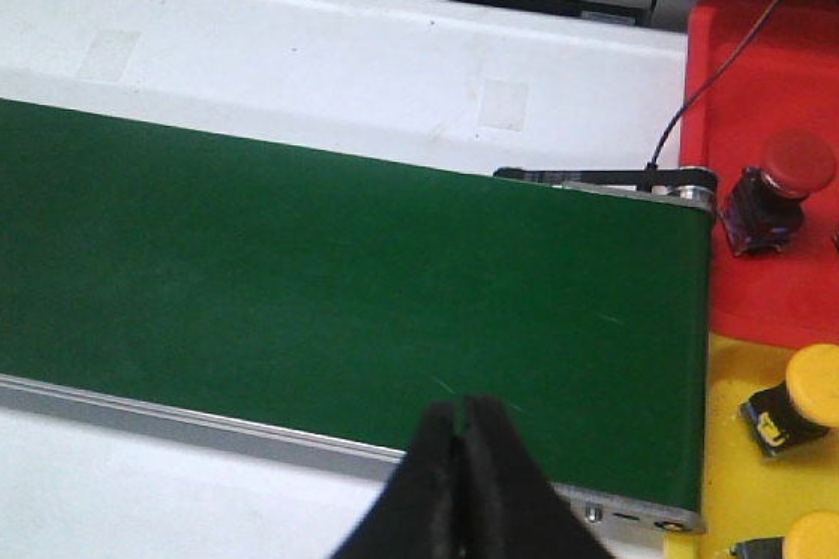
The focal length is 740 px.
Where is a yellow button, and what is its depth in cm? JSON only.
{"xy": [832, 558], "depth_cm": 28.9}
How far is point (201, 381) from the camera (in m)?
0.332
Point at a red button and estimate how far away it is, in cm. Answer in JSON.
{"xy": [799, 162], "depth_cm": 37.8}
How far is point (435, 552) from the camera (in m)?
0.074
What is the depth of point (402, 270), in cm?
35.9
